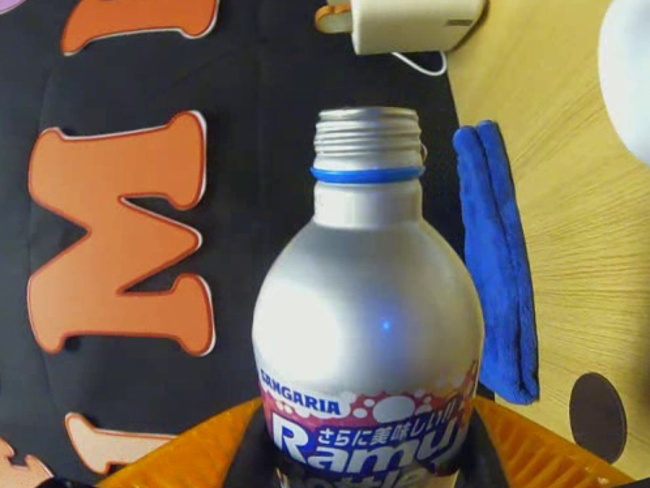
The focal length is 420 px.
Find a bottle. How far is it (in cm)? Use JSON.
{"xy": [364, 316], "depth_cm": 8.3}
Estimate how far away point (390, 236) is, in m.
0.091
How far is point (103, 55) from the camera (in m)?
0.504
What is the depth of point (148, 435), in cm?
44.6
